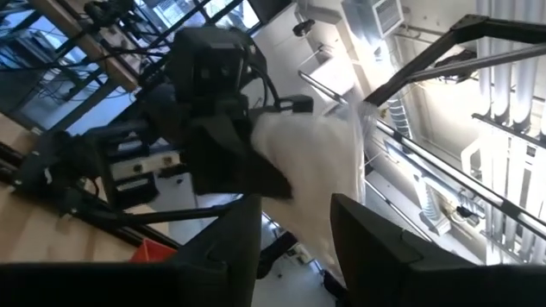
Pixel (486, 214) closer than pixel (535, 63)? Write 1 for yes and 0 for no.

0

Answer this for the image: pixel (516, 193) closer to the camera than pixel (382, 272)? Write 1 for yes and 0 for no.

0

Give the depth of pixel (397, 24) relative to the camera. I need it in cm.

285

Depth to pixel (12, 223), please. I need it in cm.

47

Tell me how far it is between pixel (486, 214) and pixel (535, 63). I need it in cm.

229

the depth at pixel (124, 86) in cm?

166

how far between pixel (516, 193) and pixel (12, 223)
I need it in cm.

319

